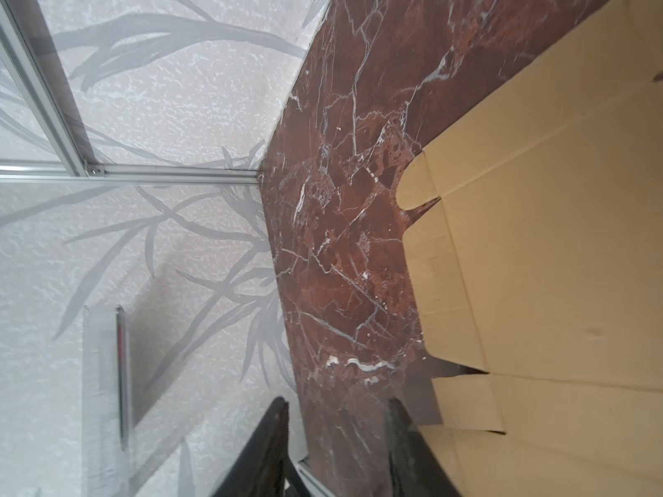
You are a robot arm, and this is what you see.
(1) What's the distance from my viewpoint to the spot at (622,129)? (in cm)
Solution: 16.1
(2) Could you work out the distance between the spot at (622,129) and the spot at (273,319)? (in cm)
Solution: 72.7
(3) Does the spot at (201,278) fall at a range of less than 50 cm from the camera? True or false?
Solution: false
